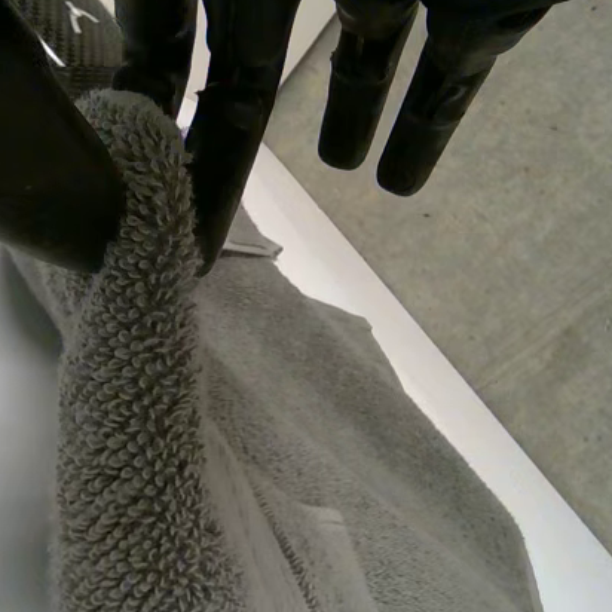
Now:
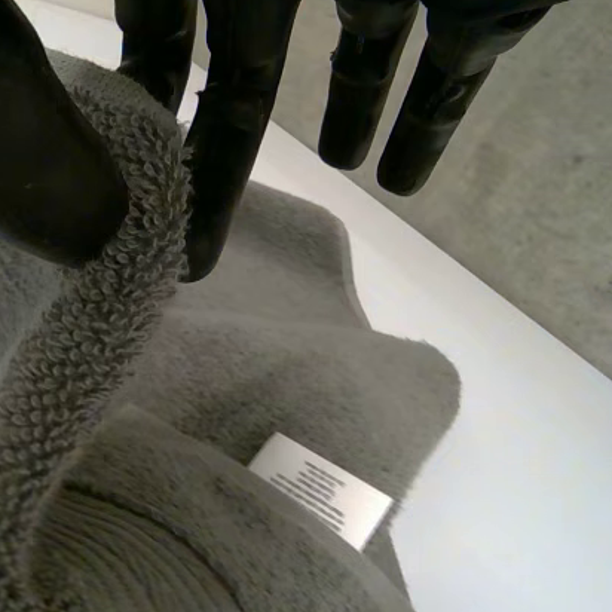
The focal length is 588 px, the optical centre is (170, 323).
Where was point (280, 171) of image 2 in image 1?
[352, 303]
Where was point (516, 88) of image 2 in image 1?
out of view
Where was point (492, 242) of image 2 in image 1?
[556, 432]
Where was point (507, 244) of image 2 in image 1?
[572, 438]
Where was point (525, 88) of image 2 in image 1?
out of view
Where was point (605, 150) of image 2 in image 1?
out of view
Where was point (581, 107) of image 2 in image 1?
out of view
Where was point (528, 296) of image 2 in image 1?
[585, 499]
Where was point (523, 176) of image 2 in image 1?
[604, 373]
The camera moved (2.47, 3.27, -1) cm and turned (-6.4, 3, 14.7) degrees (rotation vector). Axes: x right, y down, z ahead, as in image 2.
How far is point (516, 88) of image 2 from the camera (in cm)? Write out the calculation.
Match in image 1: out of view, so can't triangulate
Estimated depth ~ 62.0 cm
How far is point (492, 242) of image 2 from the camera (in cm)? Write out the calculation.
Match in image 1: (556, 432)
Lens distortion: small
With the camera's turn undone = (556, 432) rotated by (6.4, -3, -14.7) degrees = (518, 270)
Parallax in y = 270 - 242 = 28 px
Pixels from centre = 270 - 323 = -53 px
Depth = (focal length * move down - pixels from centre * move ahead) / parallax = (588 * 3.27 - (-53) * (-1)) / 28 = (1922.76 - 53) / 28 = 1869.76 / 28 = 66.8 cm
